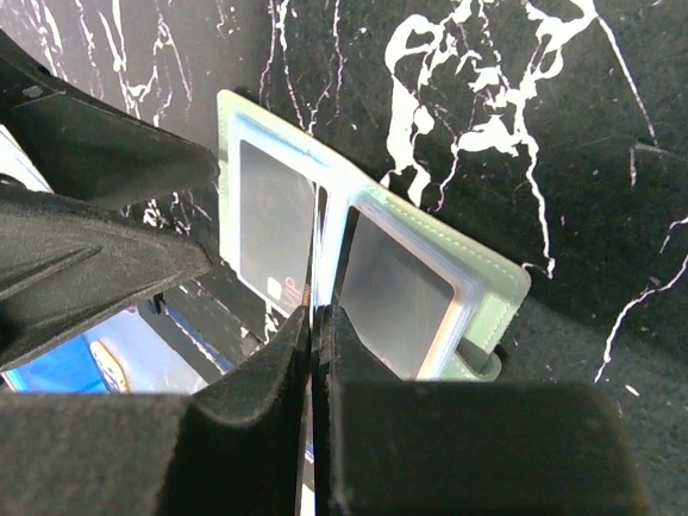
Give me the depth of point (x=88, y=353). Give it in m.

0.779 m

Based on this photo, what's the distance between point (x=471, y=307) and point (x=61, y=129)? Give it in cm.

18.3 cm

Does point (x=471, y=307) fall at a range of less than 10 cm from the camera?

no

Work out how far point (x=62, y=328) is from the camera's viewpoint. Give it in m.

0.153 m

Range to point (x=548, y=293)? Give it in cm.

15.0 cm

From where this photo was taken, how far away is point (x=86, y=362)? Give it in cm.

78.0 cm

